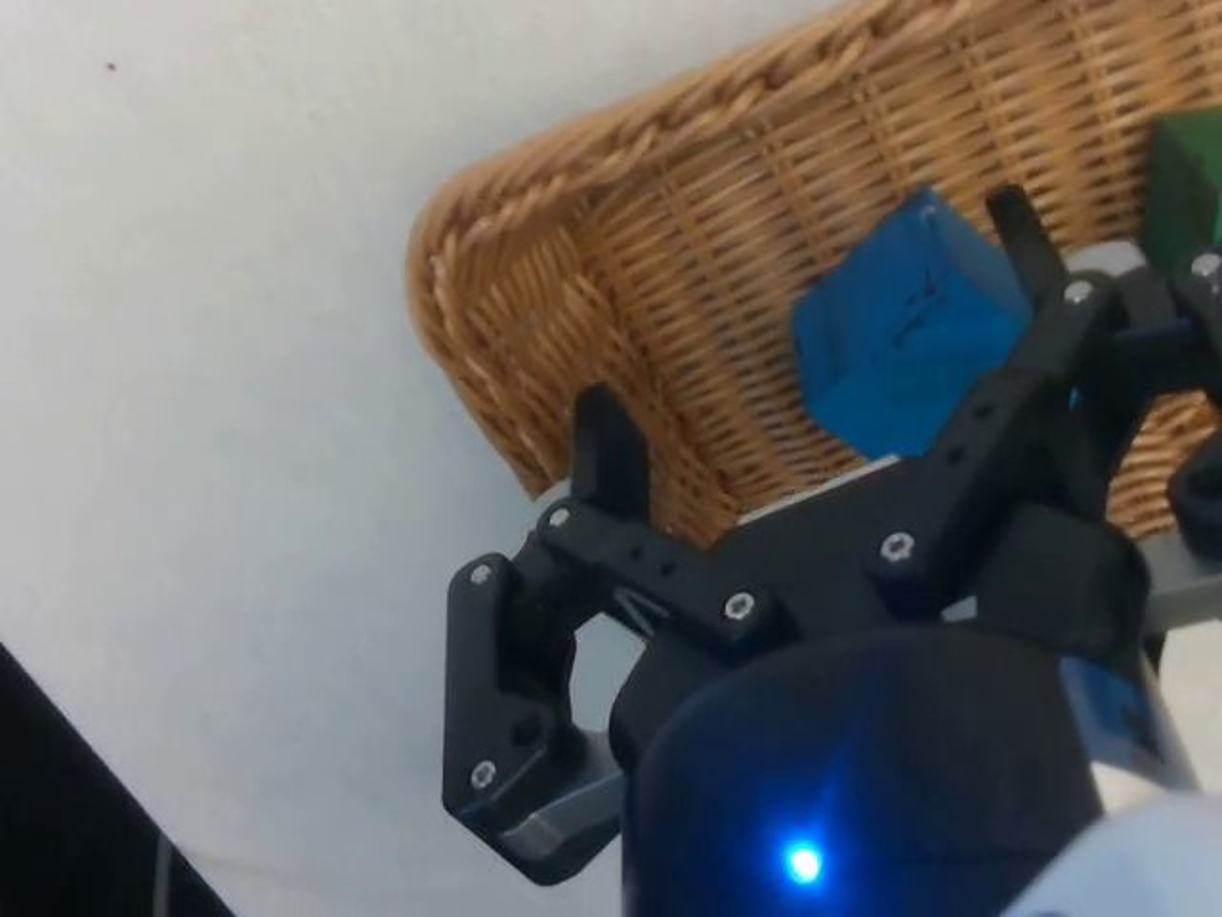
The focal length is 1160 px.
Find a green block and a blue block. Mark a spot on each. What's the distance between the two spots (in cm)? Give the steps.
Green block: pixel (1180, 228), depth ≈ 27.8 cm
Blue block: pixel (923, 310), depth ≈ 26.8 cm
Gap across the image ≈ 6.7 cm
Depth gap = 27.8 - 26.8 = 1.0 cm
Straight-line distance = √(gap across the image² + depth gap²) = √(6.7² + 1.0²) = 6.8 cm
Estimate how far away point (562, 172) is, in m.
0.256
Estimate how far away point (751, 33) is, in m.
0.300
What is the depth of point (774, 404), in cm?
34.8
